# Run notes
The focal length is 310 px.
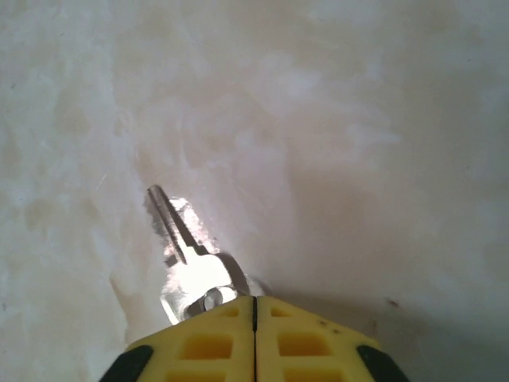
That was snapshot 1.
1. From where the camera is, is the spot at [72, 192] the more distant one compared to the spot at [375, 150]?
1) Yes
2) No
1
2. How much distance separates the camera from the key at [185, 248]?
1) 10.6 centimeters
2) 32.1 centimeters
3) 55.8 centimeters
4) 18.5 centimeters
1
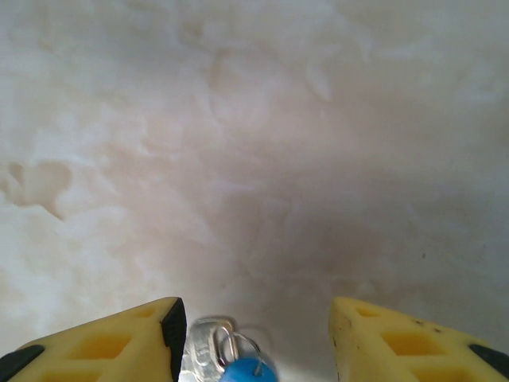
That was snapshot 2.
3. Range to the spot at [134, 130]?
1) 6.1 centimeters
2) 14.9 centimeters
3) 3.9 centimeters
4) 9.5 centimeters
2
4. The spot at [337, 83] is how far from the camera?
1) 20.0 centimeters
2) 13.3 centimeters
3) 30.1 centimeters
2
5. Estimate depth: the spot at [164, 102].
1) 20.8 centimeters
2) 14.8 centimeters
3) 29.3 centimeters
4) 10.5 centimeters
2
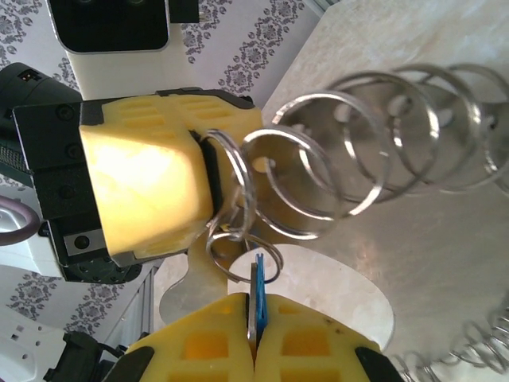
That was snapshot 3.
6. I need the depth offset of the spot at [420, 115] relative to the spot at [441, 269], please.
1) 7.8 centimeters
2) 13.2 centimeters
1
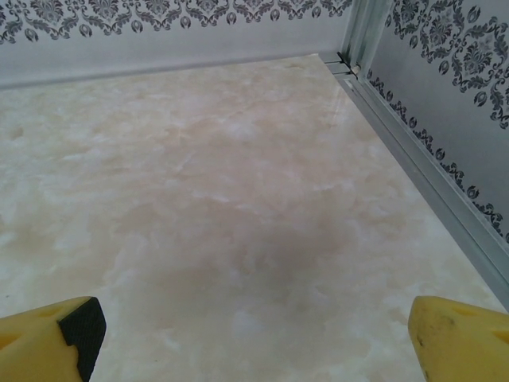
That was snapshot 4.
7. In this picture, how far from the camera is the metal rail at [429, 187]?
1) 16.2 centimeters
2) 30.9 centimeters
2
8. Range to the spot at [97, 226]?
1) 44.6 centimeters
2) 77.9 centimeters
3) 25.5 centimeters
3
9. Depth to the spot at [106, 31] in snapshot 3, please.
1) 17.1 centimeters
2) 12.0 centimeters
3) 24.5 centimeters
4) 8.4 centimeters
2
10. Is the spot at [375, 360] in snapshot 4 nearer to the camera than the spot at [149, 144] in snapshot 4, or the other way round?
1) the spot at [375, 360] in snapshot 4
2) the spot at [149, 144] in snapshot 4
1
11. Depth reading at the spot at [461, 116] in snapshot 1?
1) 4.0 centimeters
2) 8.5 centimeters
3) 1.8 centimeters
2
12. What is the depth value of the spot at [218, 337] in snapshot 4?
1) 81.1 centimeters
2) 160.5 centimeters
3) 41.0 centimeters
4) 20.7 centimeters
4
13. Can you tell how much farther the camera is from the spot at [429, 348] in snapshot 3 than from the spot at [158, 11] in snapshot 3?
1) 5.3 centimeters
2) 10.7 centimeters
1
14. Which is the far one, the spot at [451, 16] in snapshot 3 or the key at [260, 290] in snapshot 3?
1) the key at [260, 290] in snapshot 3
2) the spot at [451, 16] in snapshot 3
2
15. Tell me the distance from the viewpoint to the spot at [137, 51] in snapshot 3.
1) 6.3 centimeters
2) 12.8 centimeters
2
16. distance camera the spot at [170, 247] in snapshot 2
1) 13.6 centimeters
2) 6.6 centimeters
1
